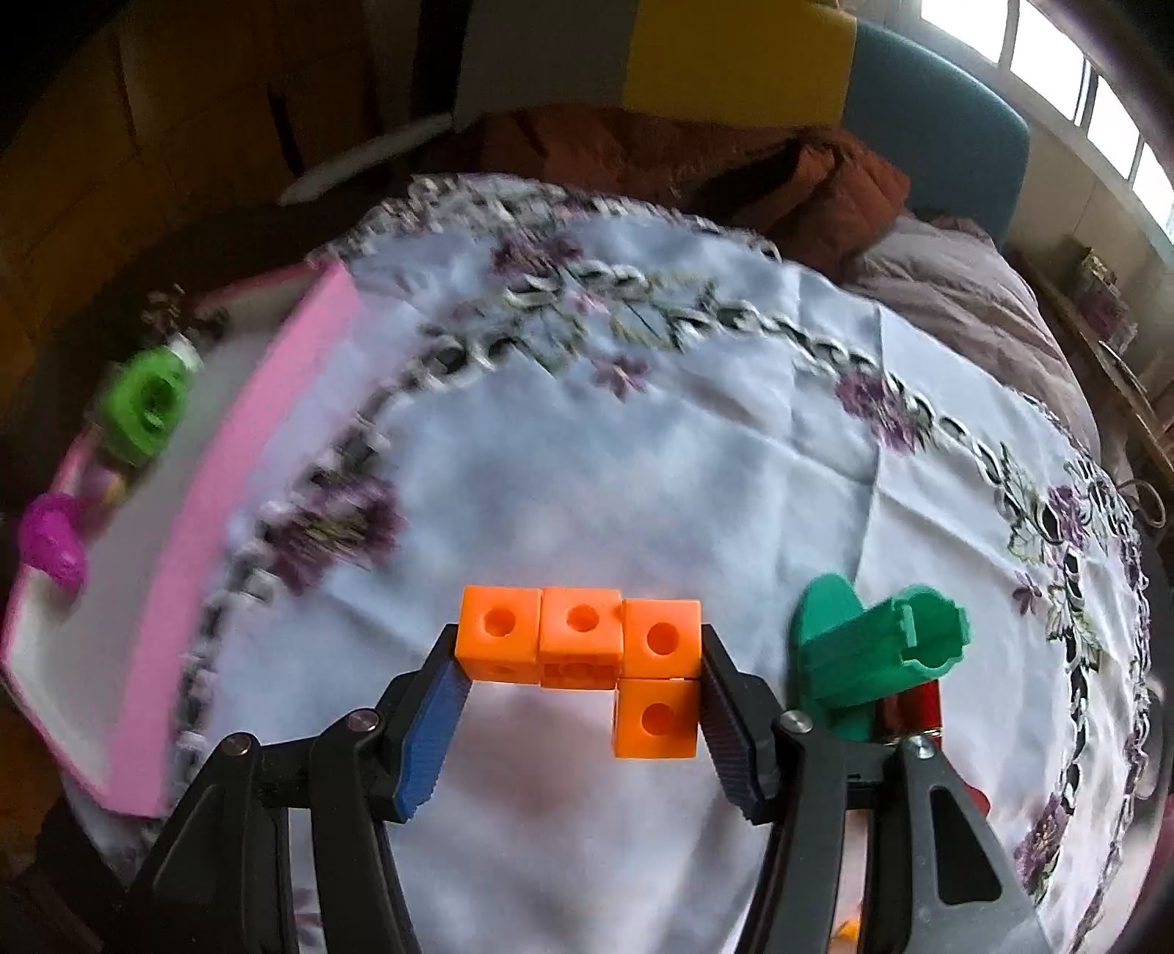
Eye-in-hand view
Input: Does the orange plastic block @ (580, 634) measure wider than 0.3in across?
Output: yep
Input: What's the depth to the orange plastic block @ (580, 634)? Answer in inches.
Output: approximately 3.9in
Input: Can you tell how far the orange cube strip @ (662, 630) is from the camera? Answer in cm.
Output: approximately 10.3cm
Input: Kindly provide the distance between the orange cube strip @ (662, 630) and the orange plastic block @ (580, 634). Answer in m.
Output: approximately 0.020m
